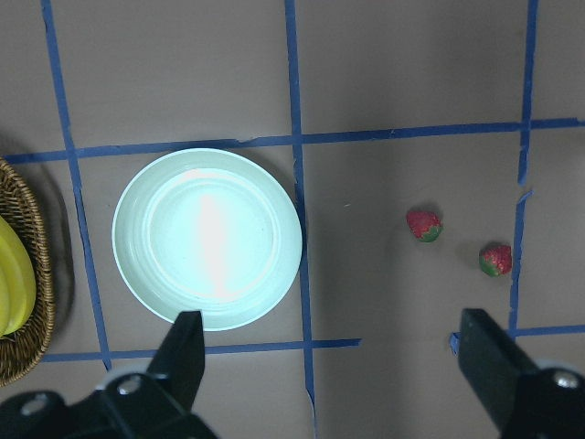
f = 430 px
hand left of the red strawberry located at (425, 224)? Reply YES or NO.

YES.

Image-frame direction for moving the plate located at (207, 240) into line with the gripper: left or right?

Right.

